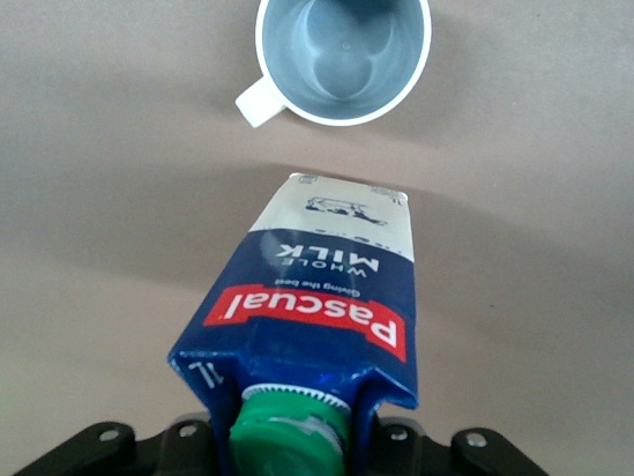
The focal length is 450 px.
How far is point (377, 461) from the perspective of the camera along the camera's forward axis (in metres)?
0.098

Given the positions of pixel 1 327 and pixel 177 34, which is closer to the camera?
pixel 177 34

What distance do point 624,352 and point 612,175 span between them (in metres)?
0.152

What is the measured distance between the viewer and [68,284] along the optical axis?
1.242 ft

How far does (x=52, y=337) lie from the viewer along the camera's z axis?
0.400 metres

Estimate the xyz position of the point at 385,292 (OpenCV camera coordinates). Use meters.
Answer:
(0.022, 0.018, 0.144)

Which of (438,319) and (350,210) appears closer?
(350,210)

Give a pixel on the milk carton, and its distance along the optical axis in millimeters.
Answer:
(319,307), 130 millimeters

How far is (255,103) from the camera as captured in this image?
23.3cm

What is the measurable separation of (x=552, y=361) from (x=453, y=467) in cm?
30.4

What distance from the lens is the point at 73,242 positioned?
36.4cm

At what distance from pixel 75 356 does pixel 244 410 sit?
358 mm

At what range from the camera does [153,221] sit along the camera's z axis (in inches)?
13.78

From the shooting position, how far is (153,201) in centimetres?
34.4

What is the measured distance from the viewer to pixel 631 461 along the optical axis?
39.1cm

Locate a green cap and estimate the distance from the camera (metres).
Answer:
[288, 451], 0.106 metres

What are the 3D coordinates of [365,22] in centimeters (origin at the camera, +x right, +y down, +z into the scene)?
(3.1, -13.7, 28.4)

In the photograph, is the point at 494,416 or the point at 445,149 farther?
the point at 494,416

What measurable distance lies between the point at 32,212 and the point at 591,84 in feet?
1.369
